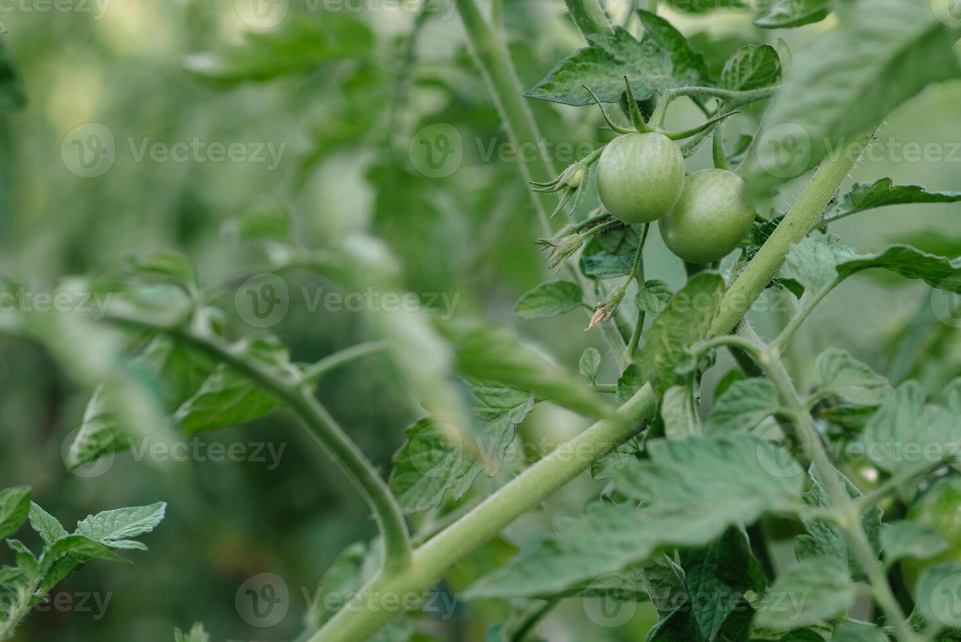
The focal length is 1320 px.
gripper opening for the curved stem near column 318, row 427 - 0.7 cm
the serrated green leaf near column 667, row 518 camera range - 35.4 cm
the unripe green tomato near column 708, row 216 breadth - 3.2 cm
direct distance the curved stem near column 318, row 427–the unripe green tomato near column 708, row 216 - 14.1 cm
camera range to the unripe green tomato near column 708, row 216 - 42.4 cm
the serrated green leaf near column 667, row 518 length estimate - 9.4 cm
